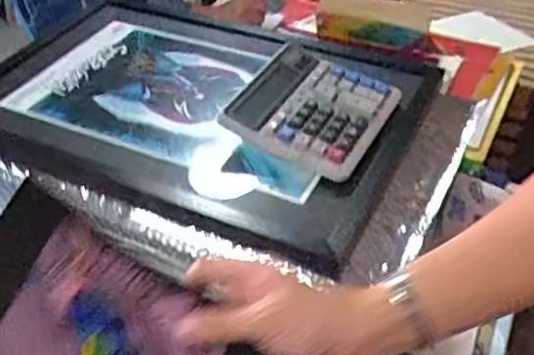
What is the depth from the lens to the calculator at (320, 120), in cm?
75.2
